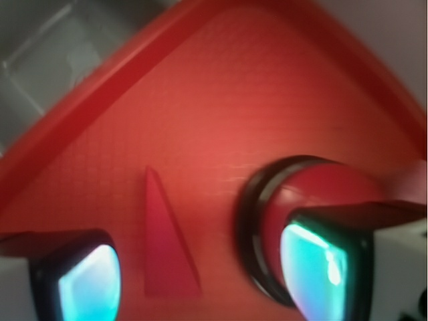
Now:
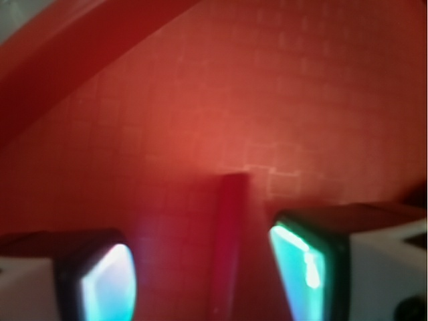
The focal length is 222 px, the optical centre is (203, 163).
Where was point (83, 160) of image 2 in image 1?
[82, 175]
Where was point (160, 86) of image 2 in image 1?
[118, 132]
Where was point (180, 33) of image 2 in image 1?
[126, 102]
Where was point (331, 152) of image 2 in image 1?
[212, 154]
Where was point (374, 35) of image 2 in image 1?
[238, 84]
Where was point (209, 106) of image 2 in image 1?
[145, 139]
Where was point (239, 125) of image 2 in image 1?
[161, 147]
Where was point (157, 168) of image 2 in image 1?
[121, 174]
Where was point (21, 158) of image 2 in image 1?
[49, 178]
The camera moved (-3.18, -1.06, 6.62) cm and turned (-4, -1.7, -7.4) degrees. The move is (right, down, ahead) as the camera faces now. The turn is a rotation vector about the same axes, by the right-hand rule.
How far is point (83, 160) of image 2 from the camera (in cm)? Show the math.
Same point in image 1: (82, 175)
Lens distortion: small
With the camera's turn undone = (82, 175) rotated by (4, 1.7, 7.4) degrees = (91, 144)
Disparity in y = 144 - 160 = -16 px
Pixels from centre = 144 - 163 = -19 px
Depth = (focal length · move down - pixels from centre · move ahead) / disparity = (222 · (-1.06) - (-19) · 6.62) / (-16) = (-235.32 - (-125.78)) / (-16) = -109.54 / (-16) = 6.8 cm
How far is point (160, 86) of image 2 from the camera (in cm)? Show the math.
Same point in image 1: (118, 132)
Lens distortion: small
With the camera's turn undone = (118, 132) rotated by (4, 1.7, 7.4) degrees = (130, 106)
Disparity in x = 130 - 160 = -30 px
Pixels from centre = 130 - 203 = -73 px
Depth = (focal length · move right - pixels from centre · move ahead) / disparity = (222 · (-3.18) - (-73) · 6.62) / (-30) = (-705.96 - (-483.26)) / (-30) = -222.7 / (-30) = 7.4 cm
